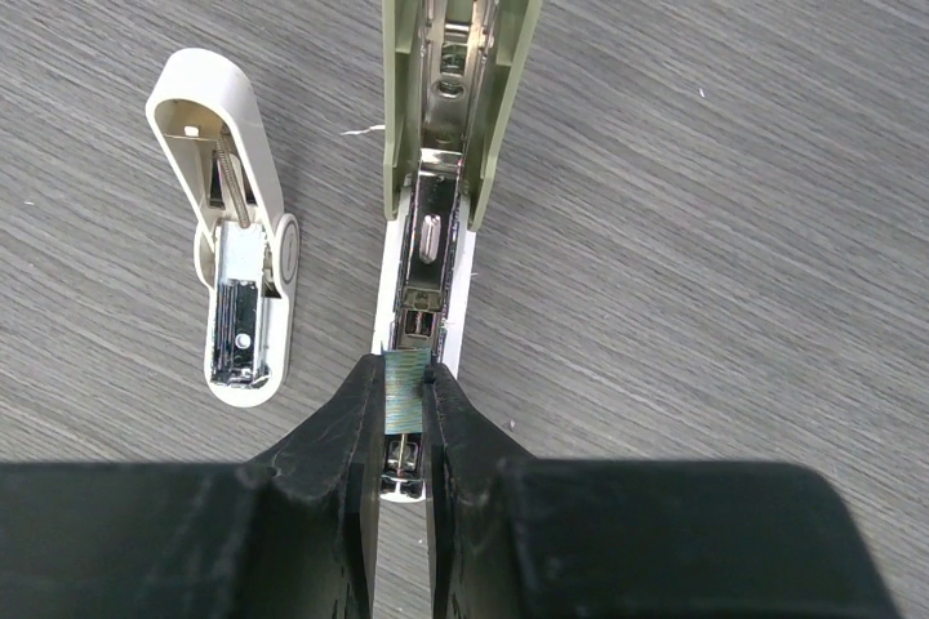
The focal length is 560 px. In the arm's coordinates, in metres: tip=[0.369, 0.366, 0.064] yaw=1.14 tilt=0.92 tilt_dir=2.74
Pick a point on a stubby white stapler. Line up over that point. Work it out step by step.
Stubby white stapler: pixel (200, 106)
Spot straight below the gripper: (410, 363)
Offset right in the image: about -0.047 m
Offset up in the image: about 0.063 m
Image right, in the arm's axes = (cos(yaw), sin(yaw)) = (cos(1.14), sin(1.14)) = (0.418, 0.909)
Image up, in the arm's axes = (-sin(yaw), cos(yaw)) = (-0.909, 0.418)
Move = offset right * image right + offset up * image up = -0.047 * (0.418, 0.909) + 0.063 * (-0.909, 0.418) = (-0.077, -0.016) m
New position = tip + move = (0.369, 0.366) + (-0.077, -0.016) = (0.292, 0.350) m
Distance to move = sqrt((-0.077)^2 + (-0.016)^2) = 0.079 m
Lined up before the move (within 0.02 m)? 0.079 >= 0.02, so no
